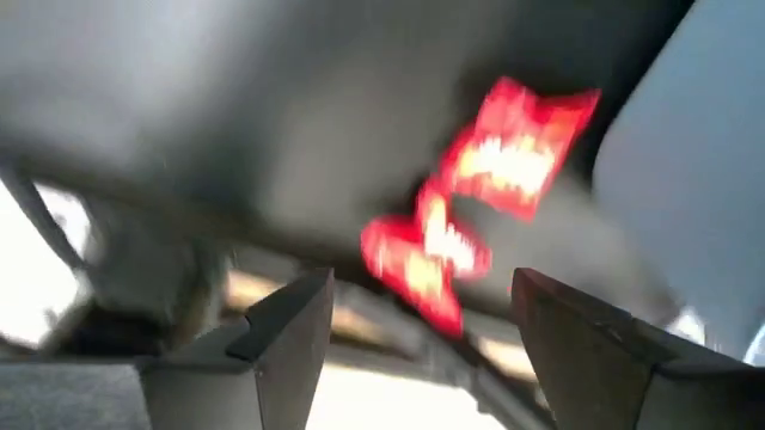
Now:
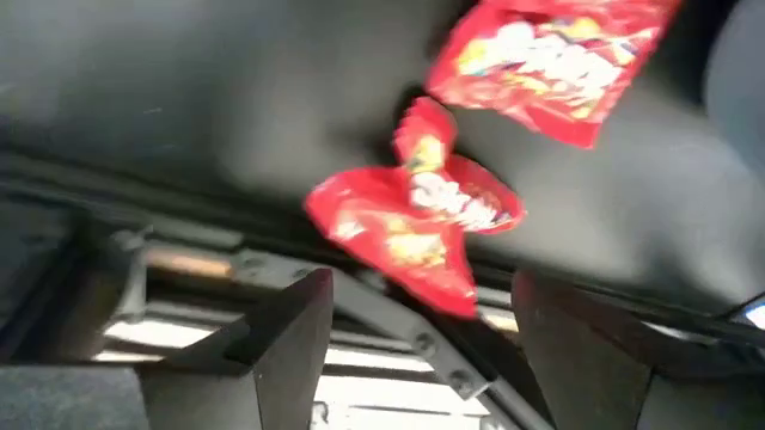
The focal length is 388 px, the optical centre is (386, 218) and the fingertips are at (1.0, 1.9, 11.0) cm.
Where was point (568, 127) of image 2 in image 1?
[517, 209]
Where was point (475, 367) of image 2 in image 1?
[462, 357]
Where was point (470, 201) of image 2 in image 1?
[461, 246]
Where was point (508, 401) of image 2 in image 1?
[494, 395]
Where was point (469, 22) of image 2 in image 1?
[465, 138]
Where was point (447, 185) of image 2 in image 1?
[446, 233]
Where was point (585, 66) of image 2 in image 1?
[525, 171]
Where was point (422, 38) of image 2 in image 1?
[433, 141]
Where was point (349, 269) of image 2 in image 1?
[377, 291]
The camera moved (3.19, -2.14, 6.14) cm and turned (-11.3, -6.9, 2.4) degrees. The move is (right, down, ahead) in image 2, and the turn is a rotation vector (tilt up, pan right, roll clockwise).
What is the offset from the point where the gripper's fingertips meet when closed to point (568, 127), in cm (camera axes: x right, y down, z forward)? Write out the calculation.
Same point in image 1: (517, 209)
Lens distortion: small, but the shift is too small to rely on once the turn is undone
Estimated depth ~ 12.6 cm
Right of the camera = (x - centre x) * depth / focal length = (568 - 386) * 12.6 / 388 = 5.9 cm
Down from the camera = (y - centre y) * depth / focal length = (127 - 218) * 12.6 / 388 = -3.0 cm
Offset = (right, down, depth) - fingertips = (5.9, -3.0, 12.6) - (1.0, 1.9, 11.0) = (4.9, -4.9, 1.6) cm
Between the fingers? no
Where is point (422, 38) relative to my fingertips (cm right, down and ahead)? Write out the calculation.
Same point in image 1: (433, 141)
Lens distortion: small
Corrected for the turn = (433, 141) rotated by (11.3, 6.9, -2.4) degrees = (481, 51)
Shift in x = 481 - 422 = 59 px
Pixels from centre = 481 - 386 = 95 px
Depth = (focal length * move right - pixels from centre * move ahead) / shift = (388 * 3.19 - 95 * 6.14) / 59 = (1237.72 - 583.3) / 59 = 654.42 / 59 = 11.1 cm
Right of the camera = (x - centre x) * depth / focal length = (422 - 386) * 11.1 / 388 = 1.0 cm
Down from the camera = (y - centre y) * depth / focal length = (38 - 218) * 11.1 / 388 = -5.1 cm
Offset = (right, down, depth) - fingertips = (1.0, -5.1, 11.1) - (1.0, 1.9, 11.0) = (0.0, -7.0, 0.1) cm
Between the fingers? no
